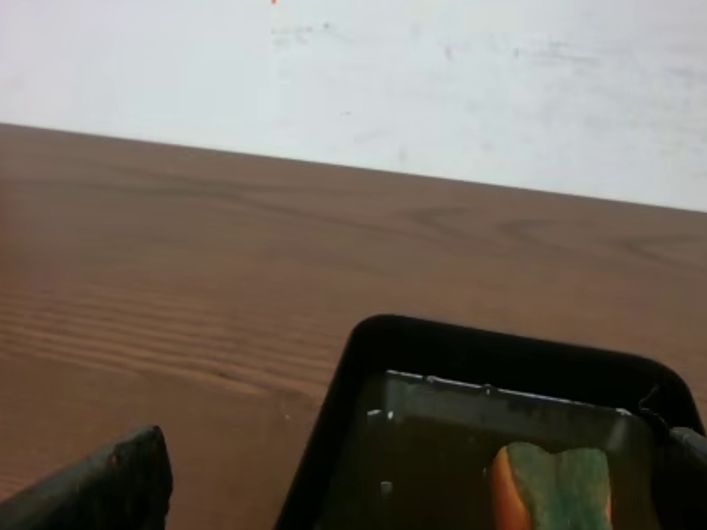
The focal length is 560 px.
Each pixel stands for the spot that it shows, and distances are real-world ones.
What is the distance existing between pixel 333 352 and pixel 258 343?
4.8 centimetres

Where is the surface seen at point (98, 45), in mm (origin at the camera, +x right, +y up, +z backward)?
(-259, 226, -598)

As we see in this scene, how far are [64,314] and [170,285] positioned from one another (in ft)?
0.223

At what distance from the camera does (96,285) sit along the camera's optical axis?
412 millimetres

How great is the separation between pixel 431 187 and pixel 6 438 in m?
0.414

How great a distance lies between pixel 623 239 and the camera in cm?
50.4

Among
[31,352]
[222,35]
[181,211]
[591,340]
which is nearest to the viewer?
[31,352]

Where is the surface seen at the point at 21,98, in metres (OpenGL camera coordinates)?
(-0.361, 0.183, -0.647)

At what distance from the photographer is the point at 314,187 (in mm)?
564

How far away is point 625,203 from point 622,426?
0.338m

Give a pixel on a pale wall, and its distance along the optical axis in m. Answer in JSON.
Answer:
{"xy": [460, 54], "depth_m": 0.529}

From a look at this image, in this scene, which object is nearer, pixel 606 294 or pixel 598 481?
pixel 598 481

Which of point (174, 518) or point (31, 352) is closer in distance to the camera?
point (174, 518)

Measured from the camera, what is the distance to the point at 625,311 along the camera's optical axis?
1.344 feet

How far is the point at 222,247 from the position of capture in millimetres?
462

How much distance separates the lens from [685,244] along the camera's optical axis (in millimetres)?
500

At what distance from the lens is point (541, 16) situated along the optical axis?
497 millimetres

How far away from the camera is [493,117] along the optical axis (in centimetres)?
55.4
